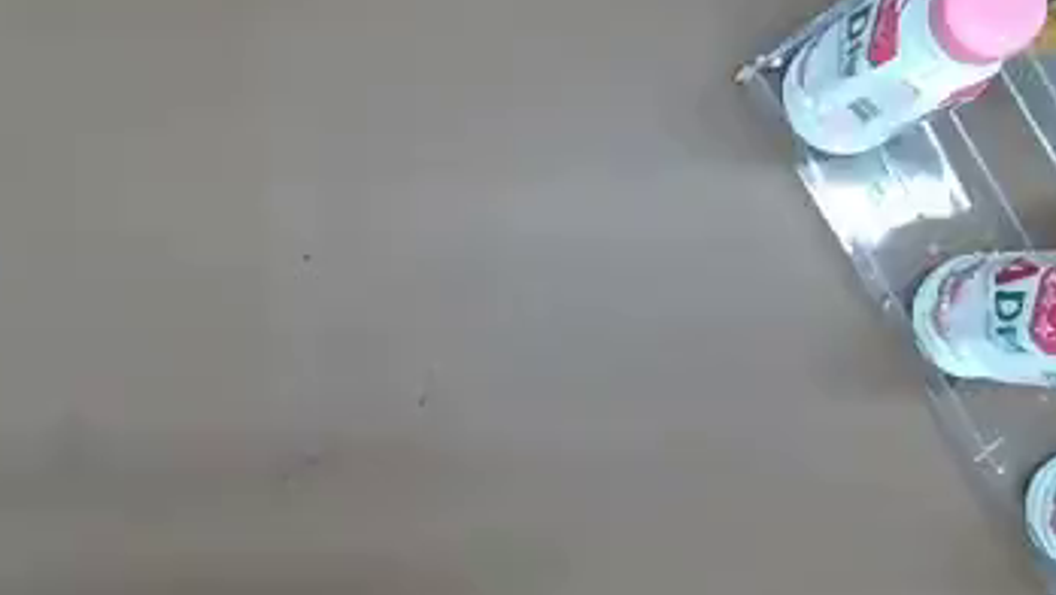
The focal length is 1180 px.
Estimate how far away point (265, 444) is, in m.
0.650
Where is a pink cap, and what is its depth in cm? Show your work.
Location: (987, 10)
Edges: (933, 7), (1045, 7)
Apparent size = 1045 − 933 = 112 px
Real size ≈ 4.1 cm
Depth = focal length × real size ÷ apparent size = 1180 × 4.1 ÷ 112 = 43.2 cm
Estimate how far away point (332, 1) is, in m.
0.636
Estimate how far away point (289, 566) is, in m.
0.654
